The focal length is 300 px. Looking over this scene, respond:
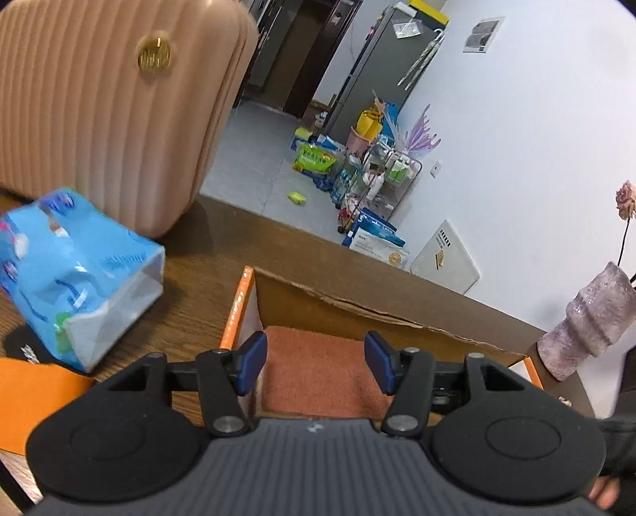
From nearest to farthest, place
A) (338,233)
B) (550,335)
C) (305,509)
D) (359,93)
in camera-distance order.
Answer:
(305,509) → (550,335) → (338,233) → (359,93)

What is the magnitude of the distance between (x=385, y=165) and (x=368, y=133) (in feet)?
2.22

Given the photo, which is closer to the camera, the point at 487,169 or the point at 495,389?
the point at 495,389

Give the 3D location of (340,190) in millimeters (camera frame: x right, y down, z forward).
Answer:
(186, -582, 2268)

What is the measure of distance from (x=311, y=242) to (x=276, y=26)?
436.3 cm

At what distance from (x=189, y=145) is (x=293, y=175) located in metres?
2.32

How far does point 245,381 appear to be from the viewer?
9.3 cm

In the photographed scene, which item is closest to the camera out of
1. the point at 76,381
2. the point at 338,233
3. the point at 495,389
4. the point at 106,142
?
the point at 495,389

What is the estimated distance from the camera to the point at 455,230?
1.25 metres

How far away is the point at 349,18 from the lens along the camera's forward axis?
3.05m

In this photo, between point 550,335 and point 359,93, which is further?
point 359,93

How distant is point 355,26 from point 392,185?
10.120 ft

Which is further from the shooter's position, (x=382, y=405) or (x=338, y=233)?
(x=338, y=233)

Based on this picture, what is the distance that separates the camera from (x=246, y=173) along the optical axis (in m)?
2.13

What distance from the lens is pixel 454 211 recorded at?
130.7 centimetres

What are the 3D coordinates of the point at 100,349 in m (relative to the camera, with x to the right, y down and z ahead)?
(-0.138, 0.054, 0.147)

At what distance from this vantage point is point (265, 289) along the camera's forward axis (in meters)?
0.20

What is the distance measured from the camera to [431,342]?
0.798 ft

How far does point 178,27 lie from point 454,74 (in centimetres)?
218.1

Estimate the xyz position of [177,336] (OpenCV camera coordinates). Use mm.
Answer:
(-108, 55, 208)

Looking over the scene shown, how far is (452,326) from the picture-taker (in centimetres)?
38.4

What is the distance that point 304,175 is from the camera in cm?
252.5

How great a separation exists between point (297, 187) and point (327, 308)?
2183 millimetres
